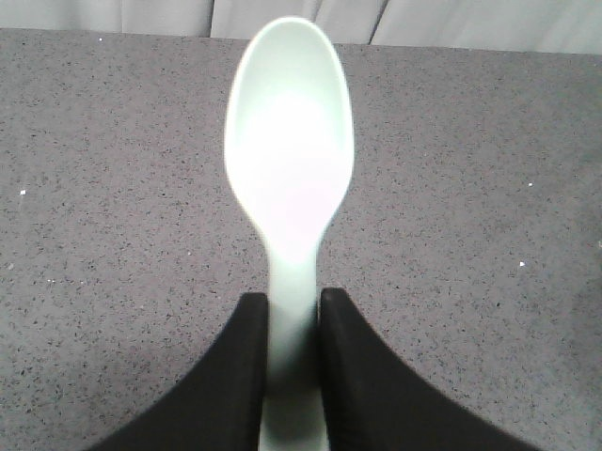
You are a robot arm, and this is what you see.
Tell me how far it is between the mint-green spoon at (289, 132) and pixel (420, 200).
40.2 cm
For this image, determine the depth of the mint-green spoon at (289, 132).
15.3 cm
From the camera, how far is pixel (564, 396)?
43.0 cm
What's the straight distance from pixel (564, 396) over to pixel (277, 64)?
43.6 cm
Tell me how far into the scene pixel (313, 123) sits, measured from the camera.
15.4 cm
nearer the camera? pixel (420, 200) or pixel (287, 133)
Pixel (287, 133)
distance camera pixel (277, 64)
15.4 cm
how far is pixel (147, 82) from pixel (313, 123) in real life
43.2 cm
